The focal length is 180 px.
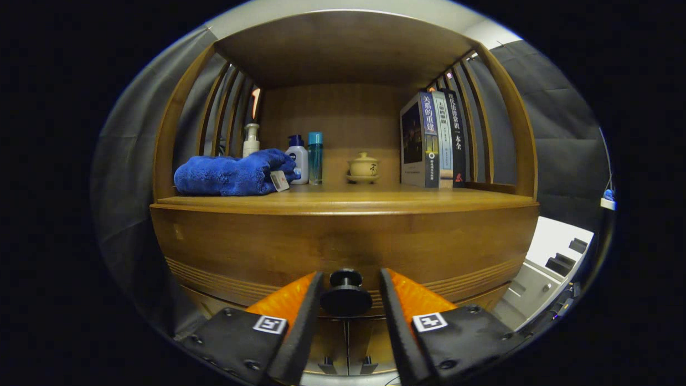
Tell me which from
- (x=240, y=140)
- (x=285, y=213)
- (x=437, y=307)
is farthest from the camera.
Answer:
(x=240, y=140)

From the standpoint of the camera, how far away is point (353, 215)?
134 mm

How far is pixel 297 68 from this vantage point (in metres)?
0.35

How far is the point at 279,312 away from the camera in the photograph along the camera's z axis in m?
0.08

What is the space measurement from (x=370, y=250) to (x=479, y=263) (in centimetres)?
13.6

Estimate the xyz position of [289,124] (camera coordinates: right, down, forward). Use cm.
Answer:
(-16.1, -23.3, 47.6)

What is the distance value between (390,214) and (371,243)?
3.1cm

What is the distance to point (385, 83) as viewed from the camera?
0.45m

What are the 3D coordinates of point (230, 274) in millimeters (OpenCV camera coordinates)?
(-125, 100, 145)

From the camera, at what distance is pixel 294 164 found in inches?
13.89

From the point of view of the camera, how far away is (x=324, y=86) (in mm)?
461

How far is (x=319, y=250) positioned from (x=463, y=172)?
0.34m

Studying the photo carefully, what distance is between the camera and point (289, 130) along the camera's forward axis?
0.48 metres

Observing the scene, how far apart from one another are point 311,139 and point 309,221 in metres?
0.34

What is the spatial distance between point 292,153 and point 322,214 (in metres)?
0.33

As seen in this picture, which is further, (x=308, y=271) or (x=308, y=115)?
(x=308, y=115)

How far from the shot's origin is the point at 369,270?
0.14 meters

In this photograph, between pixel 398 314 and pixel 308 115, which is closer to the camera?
pixel 398 314

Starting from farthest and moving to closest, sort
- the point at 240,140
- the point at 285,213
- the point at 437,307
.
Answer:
the point at 240,140
the point at 285,213
the point at 437,307

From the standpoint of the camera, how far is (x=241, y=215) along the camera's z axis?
0.14 m

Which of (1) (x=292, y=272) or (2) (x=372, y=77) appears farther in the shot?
(2) (x=372, y=77)

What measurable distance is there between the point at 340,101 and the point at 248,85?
0.29 metres

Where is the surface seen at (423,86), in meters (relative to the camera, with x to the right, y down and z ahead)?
(0.251, -0.399, 0.428)
